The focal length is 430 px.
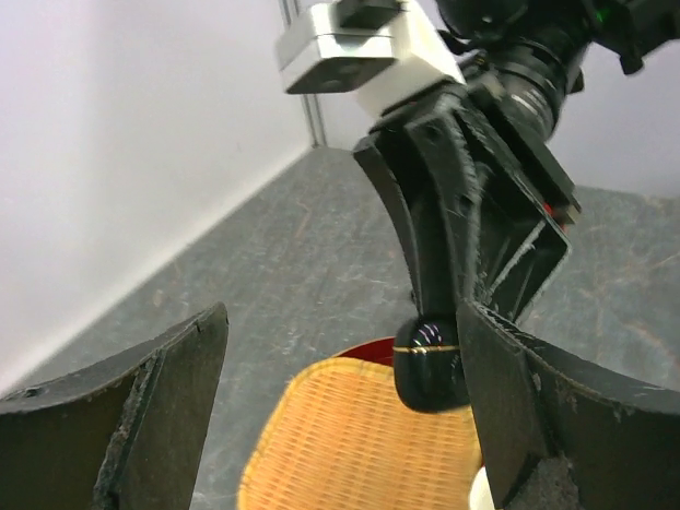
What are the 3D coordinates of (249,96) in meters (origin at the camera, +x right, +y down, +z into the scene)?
(-0.171, -0.301, 0.817)

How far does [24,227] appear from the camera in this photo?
0.564 m

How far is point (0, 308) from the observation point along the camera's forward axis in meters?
0.563

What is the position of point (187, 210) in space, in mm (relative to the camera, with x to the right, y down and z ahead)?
(-271, -80, 767)

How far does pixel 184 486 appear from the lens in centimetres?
10.9

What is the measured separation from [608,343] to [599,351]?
1.6cm

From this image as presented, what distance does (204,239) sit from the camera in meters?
0.754

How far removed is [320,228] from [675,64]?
54.8 cm

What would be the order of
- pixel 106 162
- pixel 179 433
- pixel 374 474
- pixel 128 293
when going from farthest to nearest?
pixel 128 293 → pixel 106 162 → pixel 374 474 → pixel 179 433

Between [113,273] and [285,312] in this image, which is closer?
[285,312]

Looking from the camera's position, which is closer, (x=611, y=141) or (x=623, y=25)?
(x=623, y=25)

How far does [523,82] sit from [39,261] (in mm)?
636

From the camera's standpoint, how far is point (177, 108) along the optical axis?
70.1cm

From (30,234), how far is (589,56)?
0.817 meters

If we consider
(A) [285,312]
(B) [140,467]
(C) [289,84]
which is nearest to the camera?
(B) [140,467]

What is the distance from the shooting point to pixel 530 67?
0.702ft

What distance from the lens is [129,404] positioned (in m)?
0.081

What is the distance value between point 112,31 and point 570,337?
71.1cm

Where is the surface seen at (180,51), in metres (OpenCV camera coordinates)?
(-0.253, -0.323, 0.682)

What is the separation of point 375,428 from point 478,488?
0.160m

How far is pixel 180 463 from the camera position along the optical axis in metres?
0.107

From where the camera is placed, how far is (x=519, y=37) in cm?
22.0

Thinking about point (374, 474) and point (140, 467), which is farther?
point (374, 474)
